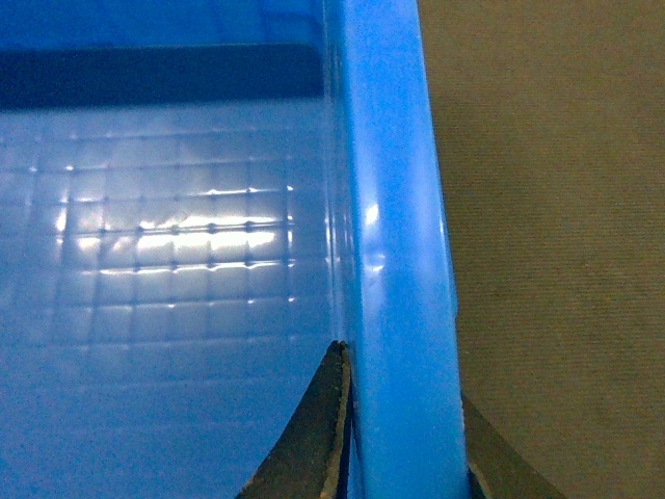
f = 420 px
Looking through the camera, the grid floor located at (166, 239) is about 9.3 inches away.
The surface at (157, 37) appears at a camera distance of 10.2 inches.
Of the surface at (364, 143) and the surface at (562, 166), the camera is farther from the surface at (562, 166).
